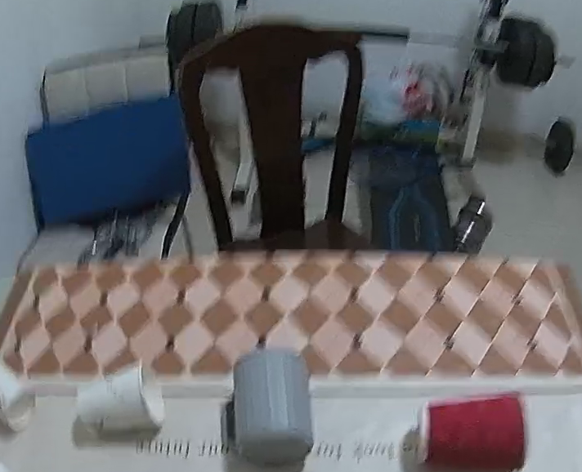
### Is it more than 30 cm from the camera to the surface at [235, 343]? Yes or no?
Yes.

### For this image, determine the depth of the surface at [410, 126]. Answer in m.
2.044 m.

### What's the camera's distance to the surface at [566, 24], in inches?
80.5 in.

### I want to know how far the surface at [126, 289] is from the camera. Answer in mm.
718 mm.

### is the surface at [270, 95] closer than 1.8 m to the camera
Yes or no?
Yes.

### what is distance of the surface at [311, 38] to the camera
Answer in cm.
110.2 cm.

